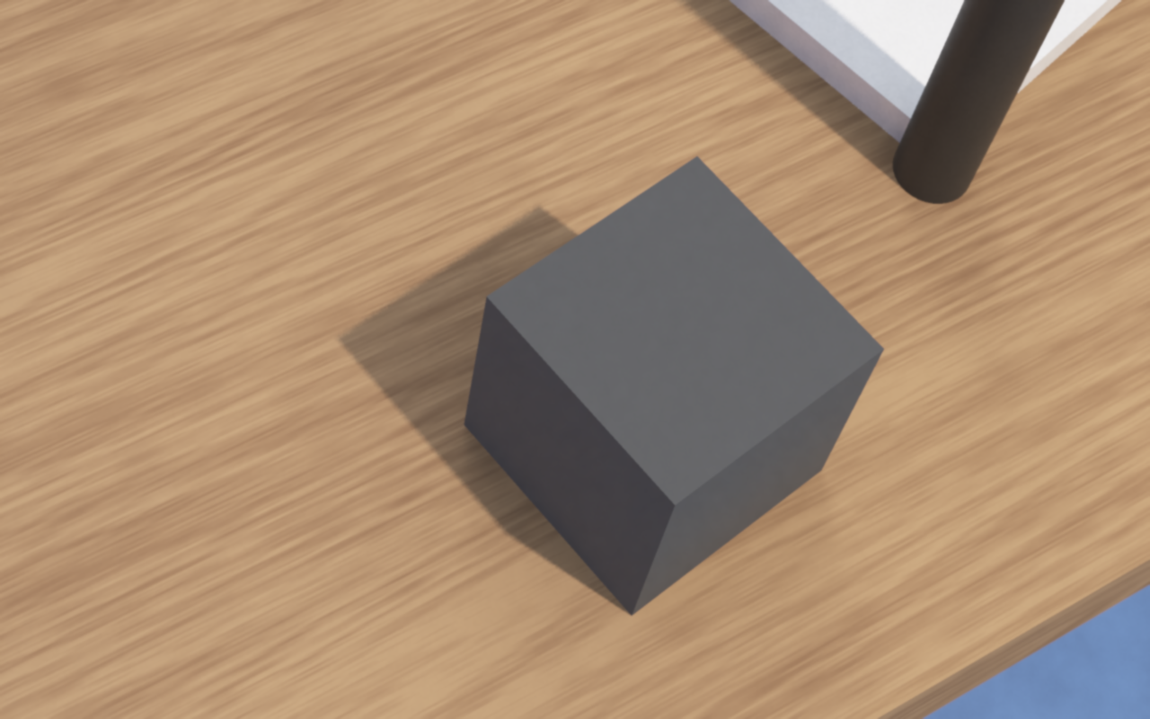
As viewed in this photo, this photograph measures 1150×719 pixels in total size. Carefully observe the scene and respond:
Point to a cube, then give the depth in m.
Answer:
(665, 381), 0.346 m

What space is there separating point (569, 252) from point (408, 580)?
64mm

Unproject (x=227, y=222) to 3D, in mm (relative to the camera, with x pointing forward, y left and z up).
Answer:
(403, 64, 25)

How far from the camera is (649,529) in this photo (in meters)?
0.349

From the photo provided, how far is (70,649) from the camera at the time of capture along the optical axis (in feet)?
1.183

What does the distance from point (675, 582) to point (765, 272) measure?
0.193ft

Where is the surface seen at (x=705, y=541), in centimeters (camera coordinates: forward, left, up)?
(37.1, -2.2, -3.1)

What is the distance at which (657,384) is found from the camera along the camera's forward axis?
1.133ft

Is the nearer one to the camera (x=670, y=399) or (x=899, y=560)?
(x=670, y=399)

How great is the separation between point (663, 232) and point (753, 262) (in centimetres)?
1.5

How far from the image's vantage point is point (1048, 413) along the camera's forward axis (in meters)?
0.405

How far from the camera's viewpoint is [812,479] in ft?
1.288

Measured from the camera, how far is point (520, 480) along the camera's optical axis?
0.382 metres

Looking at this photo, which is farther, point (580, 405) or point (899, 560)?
point (899, 560)

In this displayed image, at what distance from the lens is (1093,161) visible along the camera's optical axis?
0.434 m

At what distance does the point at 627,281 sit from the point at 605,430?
27 mm

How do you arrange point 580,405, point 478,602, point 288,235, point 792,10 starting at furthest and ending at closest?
point 792,10 → point 288,235 → point 478,602 → point 580,405

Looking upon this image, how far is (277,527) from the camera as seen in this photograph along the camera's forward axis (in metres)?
0.375
